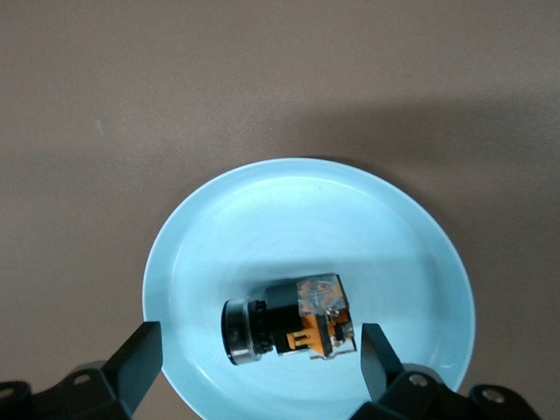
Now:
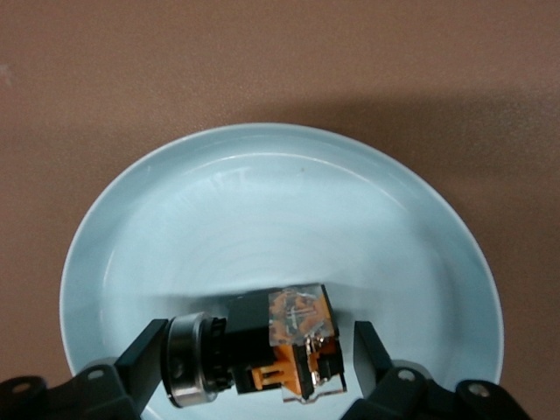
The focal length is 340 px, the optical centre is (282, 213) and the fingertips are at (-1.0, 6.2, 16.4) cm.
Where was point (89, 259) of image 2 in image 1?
[162, 260]
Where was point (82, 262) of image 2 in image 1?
[157, 262]
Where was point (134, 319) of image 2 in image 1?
[194, 303]
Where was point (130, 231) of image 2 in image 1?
[191, 238]
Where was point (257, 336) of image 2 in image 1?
[290, 310]
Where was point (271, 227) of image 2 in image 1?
[297, 231]
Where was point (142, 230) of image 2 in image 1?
[199, 237]
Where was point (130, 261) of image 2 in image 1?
[191, 259]
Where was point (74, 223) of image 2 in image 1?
[148, 234]
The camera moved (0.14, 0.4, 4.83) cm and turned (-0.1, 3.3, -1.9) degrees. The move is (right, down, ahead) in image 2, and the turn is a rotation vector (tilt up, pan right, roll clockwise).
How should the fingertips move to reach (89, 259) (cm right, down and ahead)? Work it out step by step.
Match in image 1: (162, 260)
Lens distortion: small
Without the rotation = (162, 260) rotated by (0.1, -3.3, 1.9) degrees = (138, 256)
Disparity in x = 138 − 89 = 49 px
Pixels from centre = 138 − 282 = -144 px
Depth = (focal length × move right − pixels from centre × move ahead) / disparity = (340 × 0.14 − (-144) × 4.83) / 49 = (47.6 − (-695.52)) / 49 = 743.12 / 49 = 15.2 cm
Right of the camera = (x − centre x) × depth / focal length = (89 − 282) × 15.2 / 340 = -8.6 cm
Down from the camera = (y − centre y) × depth / focal length = (259 − 213) × 15.2 / 340 = 2.1 cm
Offset = (right, down, depth) − fingertips = (-8.6, 2.1, 15.2) − (-1.0, 6.2, 16.4) = (-7.6, -4.1, -1.2) cm
Between the fingers? no
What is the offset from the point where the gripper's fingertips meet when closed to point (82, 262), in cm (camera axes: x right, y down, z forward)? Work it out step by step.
Match in image 1: (157, 262)
Lens distortion: small
Without the rotation = (157, 262) rotated by (0.1, -3.3, 1.9) degrees = (133, 258)
Disparity in x = 133 − 82 = 51 px
Pixels from centre = 133 − 282 = -149 px
Depth = (focal length × move right − pixels from centre × move ahead) / disparity = (340 × 0.14 − (-149) × 4.83) / 51 = (47.6 − (-719.67)) / 51 = 767.27 / 51 = 15.0 cm
Right of the camera = (x − centre x) × depth / focal length = (82 − 282) × 15.0 / 340 = -8.8 cm
Down from the camera = (y − centre y) × depth / focal length = (262 − 213) × 15.0 / 340 = 2.2 cm
Offset = (right, down, depth) − fingertips = (-8.8, 2.2, 15.0) − (-1.0, 6.2, 16.4) = (-7.8, -4.0, -1.4) cm
Between the fingers? no
